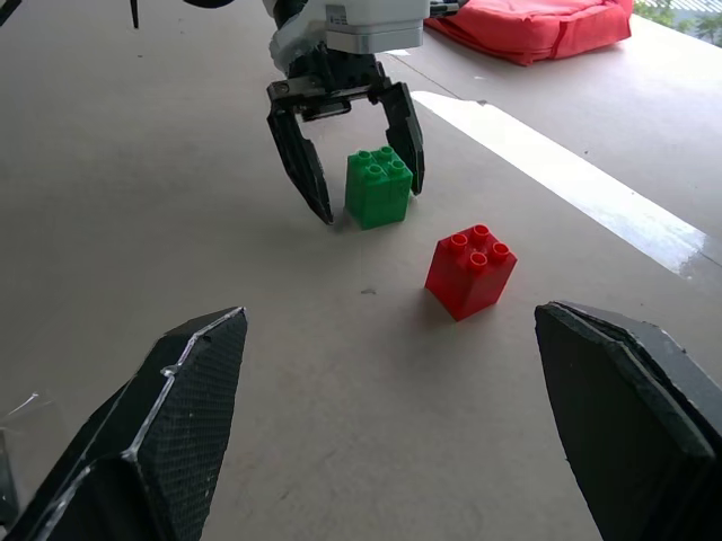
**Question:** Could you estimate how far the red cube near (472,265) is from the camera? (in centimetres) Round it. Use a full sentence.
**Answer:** The range from the camera to the red cube near (472,265) is 22cm.

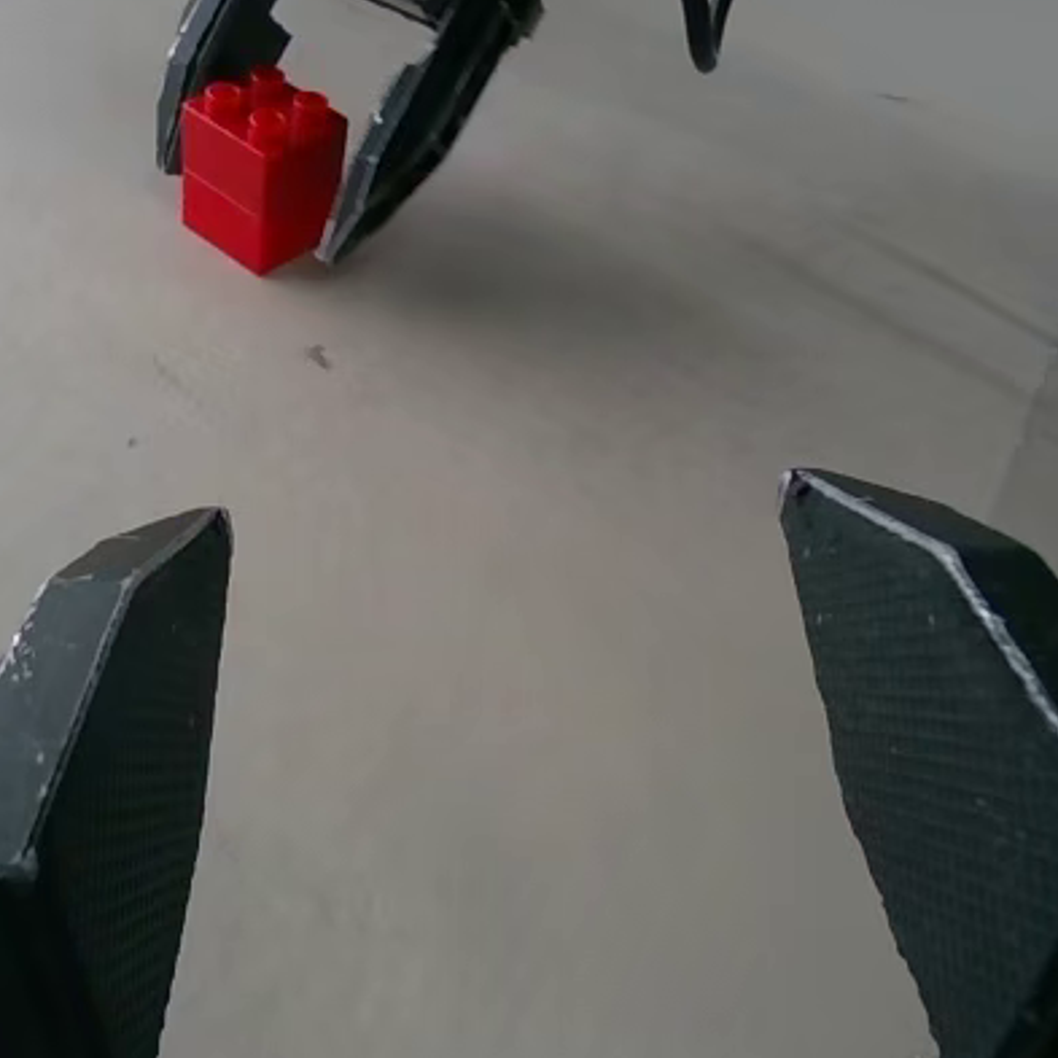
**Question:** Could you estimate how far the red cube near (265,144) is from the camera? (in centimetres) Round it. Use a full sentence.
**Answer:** The range from the camera to the red cube near (265,144) is 26cm.

